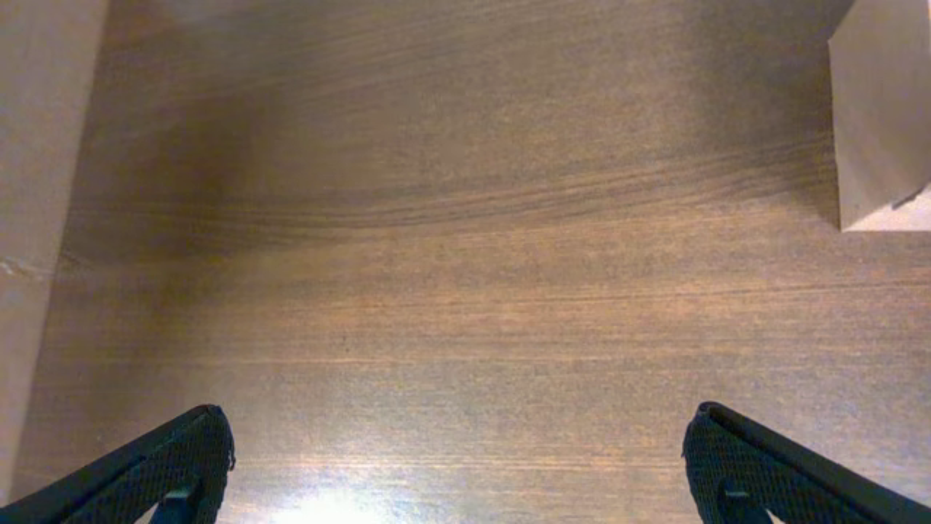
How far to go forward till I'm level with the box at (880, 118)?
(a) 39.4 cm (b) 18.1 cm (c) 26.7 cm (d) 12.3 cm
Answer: b
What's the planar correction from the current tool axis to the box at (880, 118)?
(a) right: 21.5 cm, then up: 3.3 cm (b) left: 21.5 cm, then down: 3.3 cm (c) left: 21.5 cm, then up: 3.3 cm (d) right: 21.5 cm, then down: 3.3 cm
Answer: a
